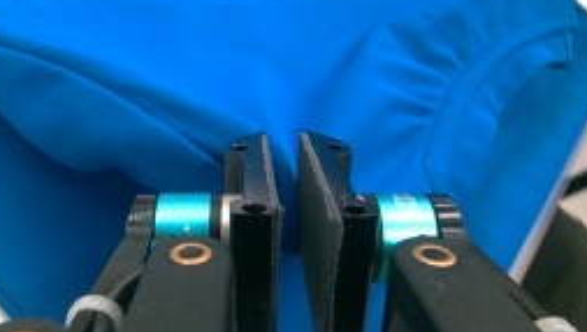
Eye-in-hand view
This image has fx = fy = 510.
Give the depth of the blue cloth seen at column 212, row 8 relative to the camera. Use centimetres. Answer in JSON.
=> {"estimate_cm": 19}
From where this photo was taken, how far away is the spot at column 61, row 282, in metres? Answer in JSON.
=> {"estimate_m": 0.13}
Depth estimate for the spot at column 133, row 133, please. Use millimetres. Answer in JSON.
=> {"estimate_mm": 134}
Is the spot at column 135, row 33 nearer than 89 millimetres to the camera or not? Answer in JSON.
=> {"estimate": false}
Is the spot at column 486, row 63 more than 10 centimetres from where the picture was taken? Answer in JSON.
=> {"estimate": true}
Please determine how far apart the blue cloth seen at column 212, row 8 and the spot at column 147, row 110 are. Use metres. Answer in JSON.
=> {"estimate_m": 0.06}
